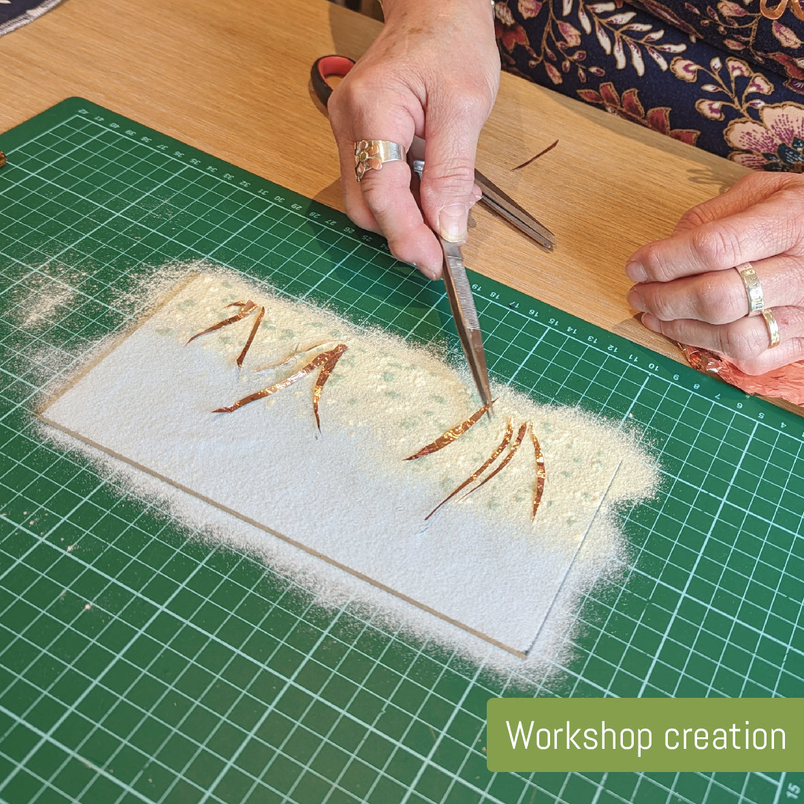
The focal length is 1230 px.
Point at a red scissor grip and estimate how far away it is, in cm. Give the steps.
Location: (327, 71)
Endpoints: (315, 93), (341, 56)
Size in pixels = sqrt((341 - 315)^2 + (93 - 56)^2) = 45 px
Physical size: about 2.3 cm
Distance = focal length * physical size / size in pixels = 1230 * 2.3 / 45 = 62.9 cm
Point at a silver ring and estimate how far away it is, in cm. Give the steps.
Location: (751, 288)
Endpoints: (744, 262), (759, 314)
Size in pixels = sqrt((759 - 744)^2 + (314 - 262)^2) = 54 px
Physical size: about 2.2 cm
Distance = focal length * physical size / size in pixels = 1230 * 2.2 / 54 = 50.1 cm
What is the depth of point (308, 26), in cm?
65.5
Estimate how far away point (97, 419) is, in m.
0.466
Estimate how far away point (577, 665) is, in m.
0.432
